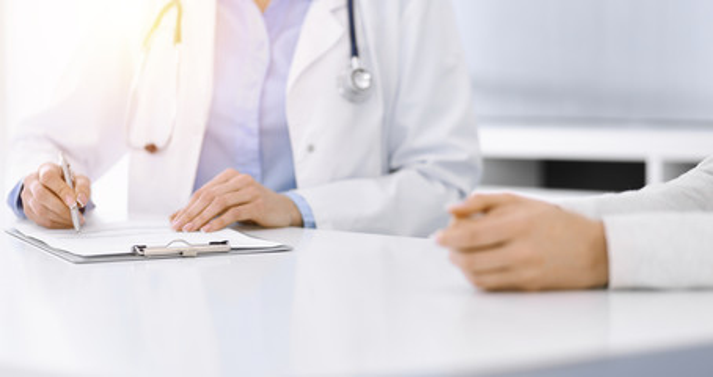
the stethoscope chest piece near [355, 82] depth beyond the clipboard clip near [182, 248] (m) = 0.6
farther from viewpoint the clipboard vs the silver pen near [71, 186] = silver pen
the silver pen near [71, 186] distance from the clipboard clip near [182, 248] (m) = 0.3
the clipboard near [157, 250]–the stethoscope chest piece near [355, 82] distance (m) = 0.7
